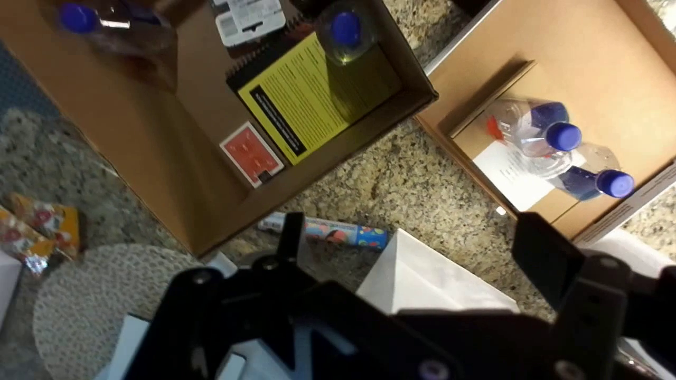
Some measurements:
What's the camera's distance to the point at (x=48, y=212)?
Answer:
The depth is 55.4 cm.
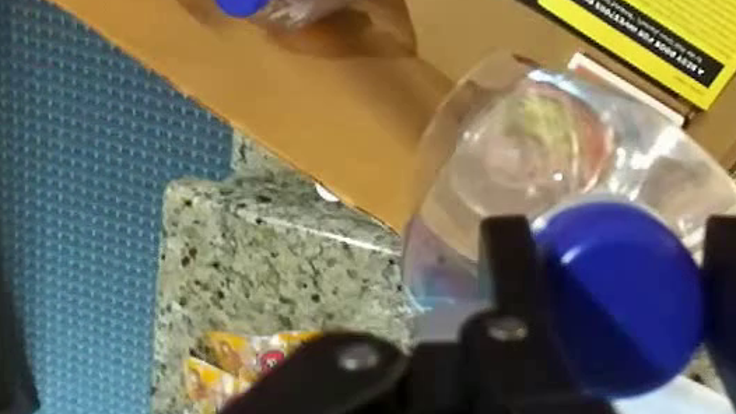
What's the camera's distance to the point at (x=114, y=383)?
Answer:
The depth is 218.7 cm.
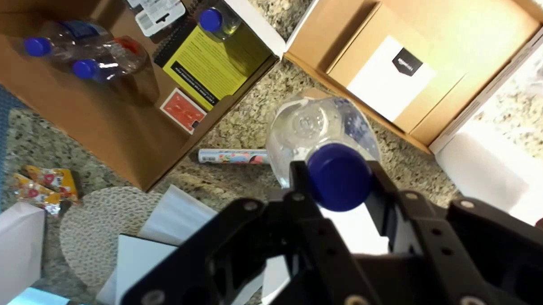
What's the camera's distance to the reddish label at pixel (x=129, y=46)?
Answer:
The depth is 64.7 cm.
